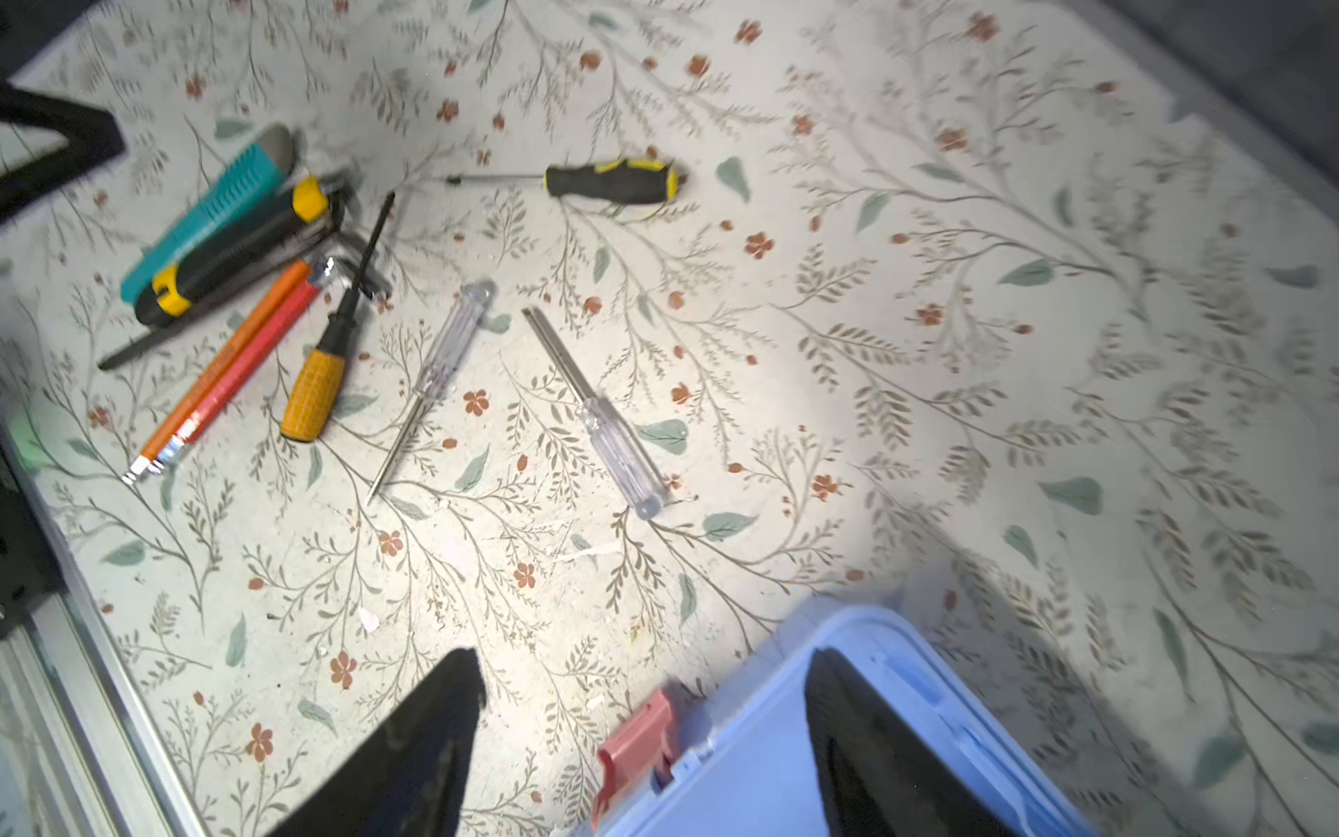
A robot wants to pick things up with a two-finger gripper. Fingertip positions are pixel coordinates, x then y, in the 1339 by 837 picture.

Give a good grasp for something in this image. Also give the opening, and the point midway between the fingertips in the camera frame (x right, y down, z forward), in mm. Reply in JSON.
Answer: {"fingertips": [[239, 314], [294, 350]], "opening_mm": 52, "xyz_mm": [-258, -48, 320]}

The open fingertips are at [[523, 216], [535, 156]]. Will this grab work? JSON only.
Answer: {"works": false, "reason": "misses"}

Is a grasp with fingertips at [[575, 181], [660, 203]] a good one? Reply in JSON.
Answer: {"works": false, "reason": "too_narrow"}

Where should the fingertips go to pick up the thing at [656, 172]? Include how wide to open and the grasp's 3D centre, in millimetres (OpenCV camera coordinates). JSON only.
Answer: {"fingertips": [[609, 236], [625, 148]], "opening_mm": 59, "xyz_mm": [-18, -130, 303]}

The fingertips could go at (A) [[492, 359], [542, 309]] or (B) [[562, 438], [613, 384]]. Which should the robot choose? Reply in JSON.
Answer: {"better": "B", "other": "off_balance"}

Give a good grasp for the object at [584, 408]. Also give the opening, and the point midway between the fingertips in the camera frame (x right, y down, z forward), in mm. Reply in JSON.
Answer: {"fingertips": [[563, 428], [612, 390]], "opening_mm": 37, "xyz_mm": [-35, 1, 287]}

